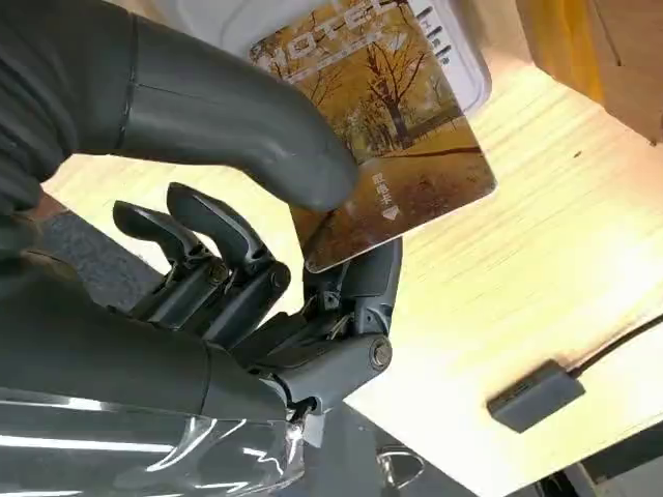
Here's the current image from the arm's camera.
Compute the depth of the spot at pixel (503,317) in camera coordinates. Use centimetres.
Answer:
30 centimetres.
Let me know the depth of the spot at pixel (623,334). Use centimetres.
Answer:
34 centimetres.
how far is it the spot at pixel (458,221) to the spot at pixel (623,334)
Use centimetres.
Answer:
20 centimetres.
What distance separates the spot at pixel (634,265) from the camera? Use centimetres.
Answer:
29 centimetres.
